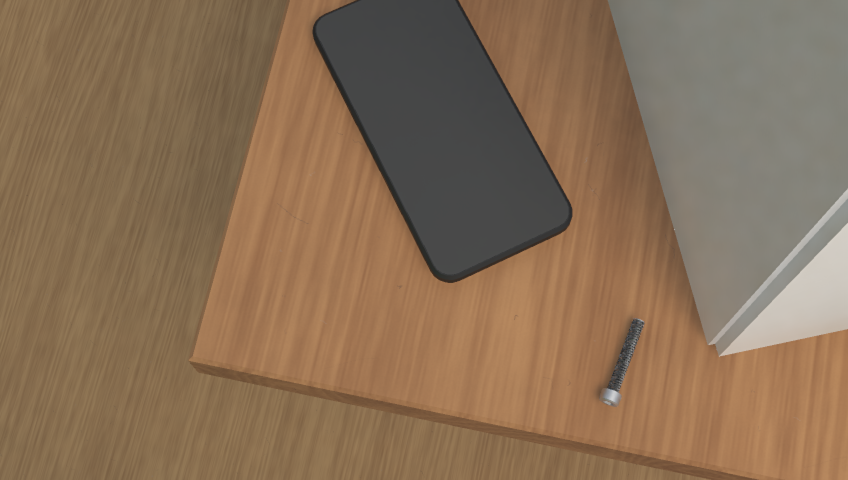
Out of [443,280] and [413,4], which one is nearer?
[443,280]

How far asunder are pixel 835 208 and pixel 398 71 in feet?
0.870

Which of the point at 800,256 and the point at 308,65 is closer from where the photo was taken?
the point at 800,256

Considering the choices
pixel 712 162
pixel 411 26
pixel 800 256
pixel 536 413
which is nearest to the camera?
pixel 800 256

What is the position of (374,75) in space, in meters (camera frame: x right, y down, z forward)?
(-0.024, -0.080, 0.609)

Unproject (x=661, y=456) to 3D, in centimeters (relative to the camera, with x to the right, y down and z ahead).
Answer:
(10.6, 9.7, 56.0)

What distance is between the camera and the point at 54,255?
131.8 cm

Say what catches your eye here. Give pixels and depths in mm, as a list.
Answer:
- phone [442,132]: 600 mm

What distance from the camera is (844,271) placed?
1.508 feet

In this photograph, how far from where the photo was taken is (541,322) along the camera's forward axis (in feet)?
1.899

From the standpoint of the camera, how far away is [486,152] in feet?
1.956

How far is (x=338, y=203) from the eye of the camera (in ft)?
1.961

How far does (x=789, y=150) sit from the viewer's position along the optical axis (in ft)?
1.383

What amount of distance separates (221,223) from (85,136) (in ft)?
0.598

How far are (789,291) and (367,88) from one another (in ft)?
0.762

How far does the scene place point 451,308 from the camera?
0.581m

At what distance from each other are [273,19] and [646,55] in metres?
0.882

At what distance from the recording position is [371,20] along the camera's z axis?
24.35 inches
